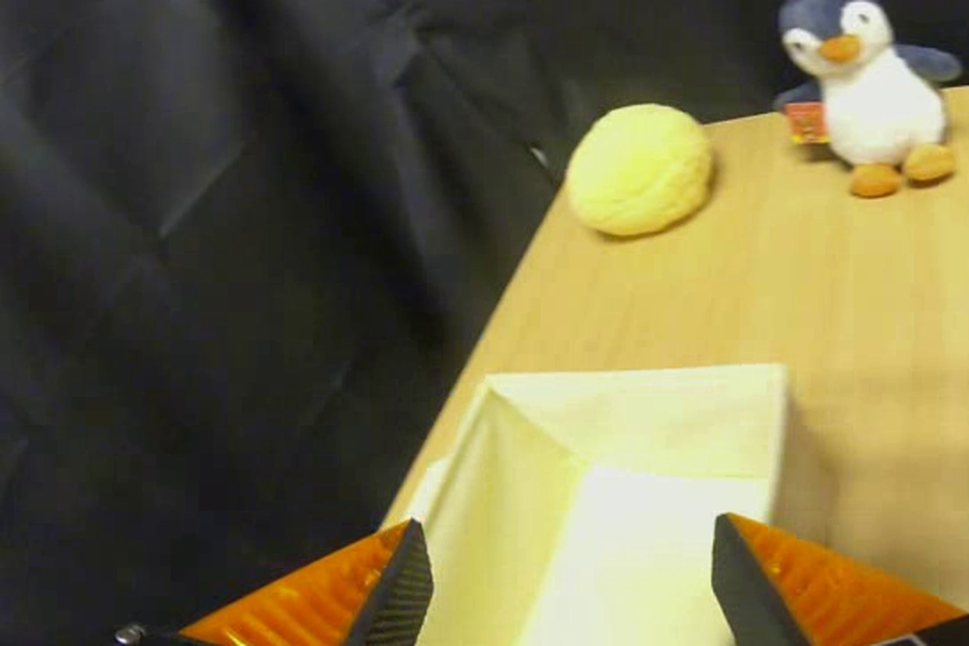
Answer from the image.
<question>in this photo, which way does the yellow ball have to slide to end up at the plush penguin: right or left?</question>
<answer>Right.</answer>
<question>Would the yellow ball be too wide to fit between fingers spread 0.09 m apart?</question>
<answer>Yes.</answer>
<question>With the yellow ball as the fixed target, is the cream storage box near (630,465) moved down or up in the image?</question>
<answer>Up.</answer>
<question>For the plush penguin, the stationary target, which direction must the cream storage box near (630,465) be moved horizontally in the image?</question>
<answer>Right.</answer>
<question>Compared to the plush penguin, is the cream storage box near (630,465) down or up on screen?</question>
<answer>Down.</answer>
